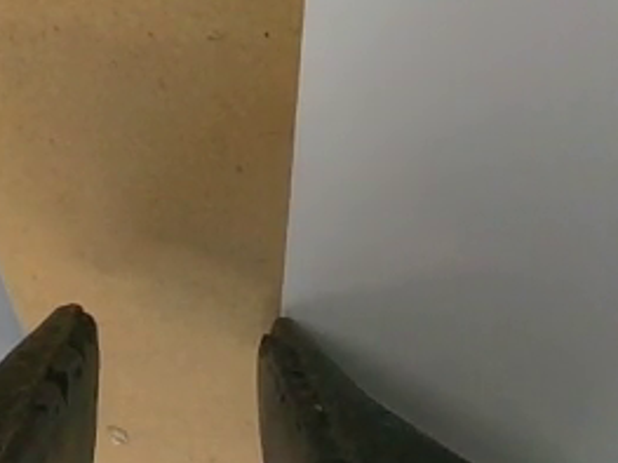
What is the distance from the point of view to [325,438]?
0.096 m

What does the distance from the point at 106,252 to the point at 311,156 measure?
0.142 ft

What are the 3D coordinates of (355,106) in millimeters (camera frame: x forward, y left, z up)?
(113, -5, 14)

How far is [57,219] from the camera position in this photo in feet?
0.485

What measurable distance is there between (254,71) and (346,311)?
0.039 m

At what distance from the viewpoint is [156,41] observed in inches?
4.59

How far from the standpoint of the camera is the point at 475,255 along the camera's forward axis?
12.2cm

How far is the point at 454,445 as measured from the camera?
0.150 meters

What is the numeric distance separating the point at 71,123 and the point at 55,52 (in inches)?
0.45

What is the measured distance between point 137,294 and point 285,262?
0.099 feet

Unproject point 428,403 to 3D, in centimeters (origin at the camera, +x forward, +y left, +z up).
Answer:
(14.5, -1.6, -2.4)

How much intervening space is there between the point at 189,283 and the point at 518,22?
0.219ft

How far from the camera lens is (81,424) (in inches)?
5.00

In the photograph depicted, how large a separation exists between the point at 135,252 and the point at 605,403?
0.066m

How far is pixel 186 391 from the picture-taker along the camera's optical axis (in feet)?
0.554

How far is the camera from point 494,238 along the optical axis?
0.392ft

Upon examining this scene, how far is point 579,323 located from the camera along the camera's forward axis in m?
0.124

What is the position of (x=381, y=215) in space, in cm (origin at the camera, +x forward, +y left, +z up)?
(12.3, -0.8, 0.2)
